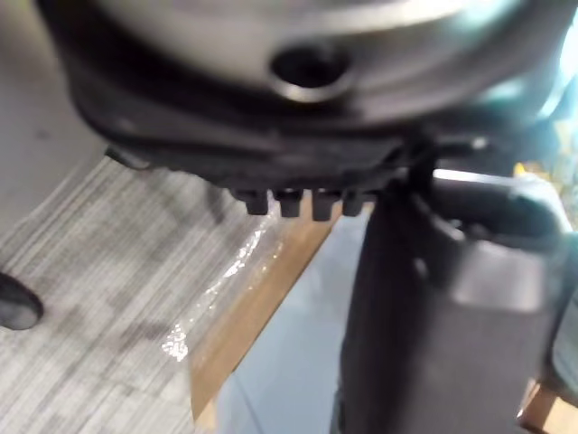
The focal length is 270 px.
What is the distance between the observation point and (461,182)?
0.052 meters

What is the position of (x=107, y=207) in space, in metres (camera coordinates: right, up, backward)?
(-0.393, 0.050, -0.550)

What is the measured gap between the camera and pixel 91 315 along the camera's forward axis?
0.576 meters

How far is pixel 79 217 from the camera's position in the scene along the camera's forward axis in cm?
53.4

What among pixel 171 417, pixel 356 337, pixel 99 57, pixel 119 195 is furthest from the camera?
pixel 171 417

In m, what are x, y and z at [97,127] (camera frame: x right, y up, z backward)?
(-0.038, 0.020, -0.051)

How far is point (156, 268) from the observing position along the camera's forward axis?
0.613m

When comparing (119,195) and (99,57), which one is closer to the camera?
(99,57)

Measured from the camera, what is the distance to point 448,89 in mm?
45

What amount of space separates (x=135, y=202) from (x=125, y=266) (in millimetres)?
140

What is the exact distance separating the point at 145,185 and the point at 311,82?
62.3 centimetres

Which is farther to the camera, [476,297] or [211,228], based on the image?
[211,228]

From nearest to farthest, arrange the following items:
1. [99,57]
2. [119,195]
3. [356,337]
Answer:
[99,57]
[356,337]
[119,195]

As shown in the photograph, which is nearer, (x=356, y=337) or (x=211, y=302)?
(x=356, y=337)

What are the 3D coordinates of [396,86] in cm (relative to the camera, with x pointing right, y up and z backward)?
(1.5, 2.4, -4.5)

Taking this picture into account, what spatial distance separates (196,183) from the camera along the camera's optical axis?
613 mm

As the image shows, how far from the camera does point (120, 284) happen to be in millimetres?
588

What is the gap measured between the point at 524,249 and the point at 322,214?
90mm

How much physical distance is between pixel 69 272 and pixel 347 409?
67.2 cm

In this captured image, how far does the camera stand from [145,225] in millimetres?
586

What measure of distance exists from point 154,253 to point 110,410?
0.386 metres

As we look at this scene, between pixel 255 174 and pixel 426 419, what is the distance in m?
0.063

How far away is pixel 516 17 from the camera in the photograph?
40 mm
